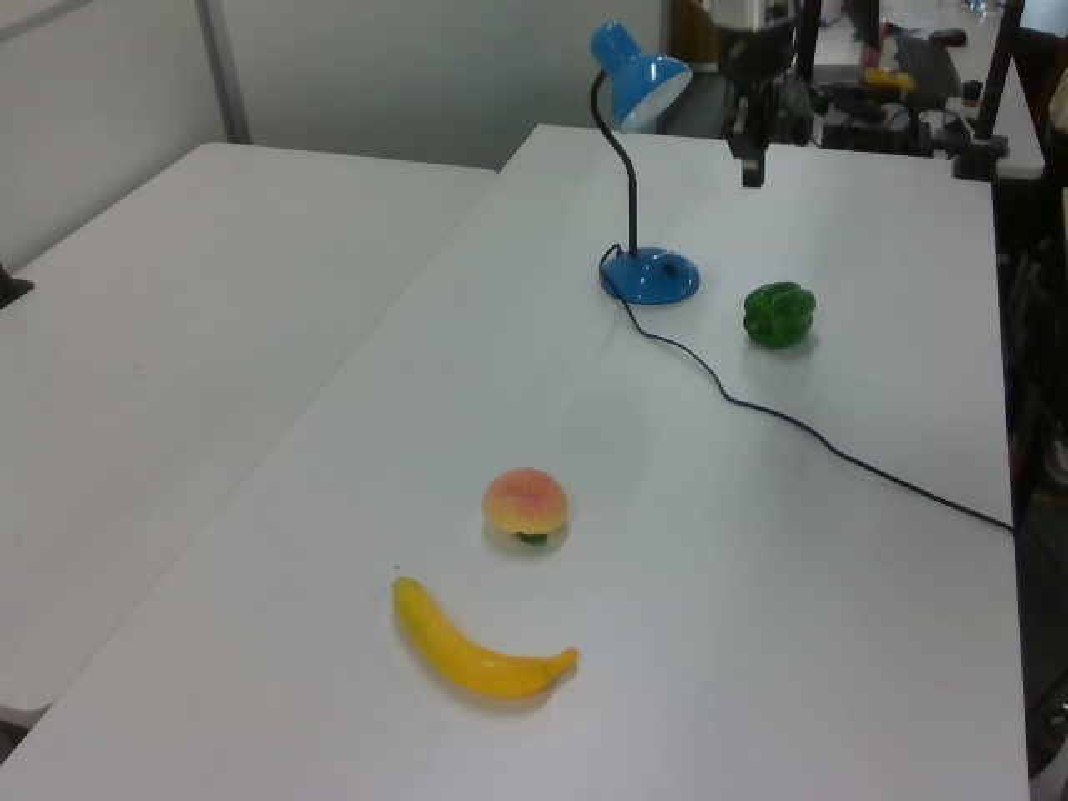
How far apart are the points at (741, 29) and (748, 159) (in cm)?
14.4
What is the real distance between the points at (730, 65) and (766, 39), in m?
0.045
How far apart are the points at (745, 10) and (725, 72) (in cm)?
7.1
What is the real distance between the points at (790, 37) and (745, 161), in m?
0.137
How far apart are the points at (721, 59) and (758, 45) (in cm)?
4.3
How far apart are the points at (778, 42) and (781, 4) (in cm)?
3.9
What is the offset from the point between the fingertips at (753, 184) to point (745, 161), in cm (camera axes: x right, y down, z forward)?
-1.5, -1.9, -2.7
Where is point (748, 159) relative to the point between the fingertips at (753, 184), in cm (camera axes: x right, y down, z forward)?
-1.2, -2.0, -3.1
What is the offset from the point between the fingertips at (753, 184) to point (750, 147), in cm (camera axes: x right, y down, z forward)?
-1.9, -2.2, -7.4
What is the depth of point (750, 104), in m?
1.015
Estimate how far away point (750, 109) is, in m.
1.018
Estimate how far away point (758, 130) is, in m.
1.058
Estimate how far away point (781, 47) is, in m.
0.990
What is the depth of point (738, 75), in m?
1.007
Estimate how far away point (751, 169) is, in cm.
108.8
